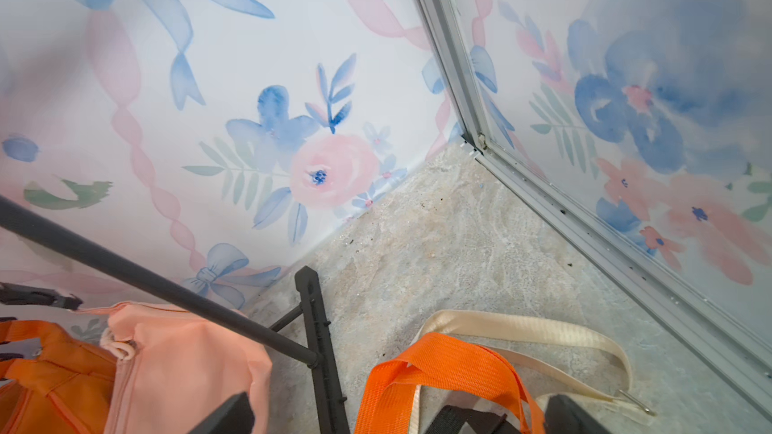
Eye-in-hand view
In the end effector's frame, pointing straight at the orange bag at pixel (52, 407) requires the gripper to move down.
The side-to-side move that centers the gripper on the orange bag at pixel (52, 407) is 35 cm left.
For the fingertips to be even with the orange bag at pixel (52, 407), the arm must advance 13 cm.
